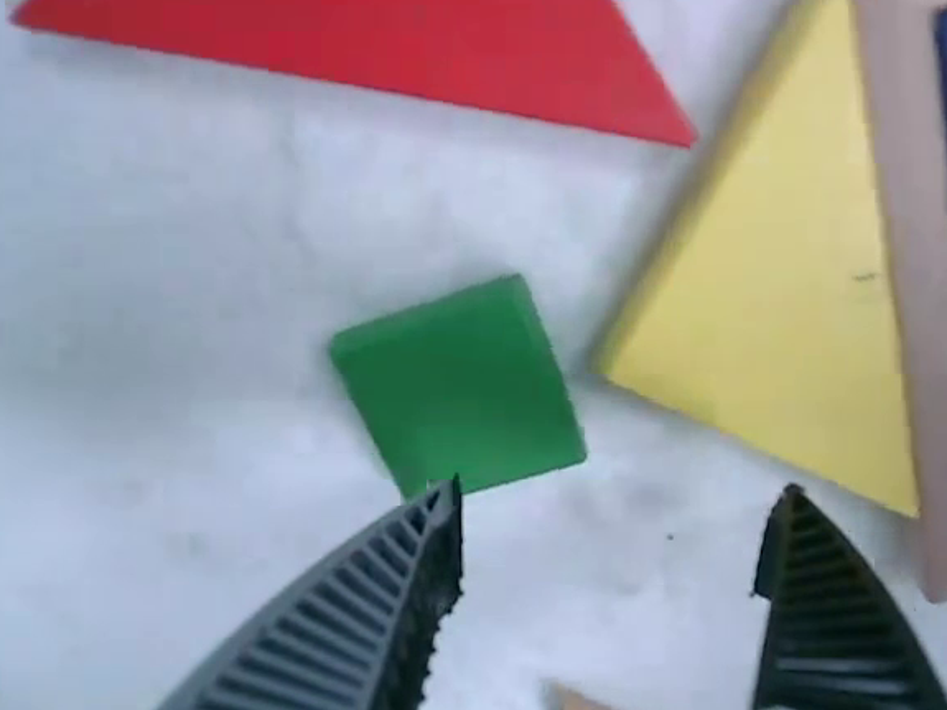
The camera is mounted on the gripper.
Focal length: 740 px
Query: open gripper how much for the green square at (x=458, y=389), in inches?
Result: About 1.4 inches.
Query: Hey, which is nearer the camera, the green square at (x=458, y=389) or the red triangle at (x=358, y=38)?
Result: The red triangle.
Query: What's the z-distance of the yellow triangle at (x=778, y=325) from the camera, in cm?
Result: About 12.0 centimetres.
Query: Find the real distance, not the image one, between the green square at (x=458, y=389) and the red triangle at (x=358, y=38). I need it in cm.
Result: About 5.6 centimetres.
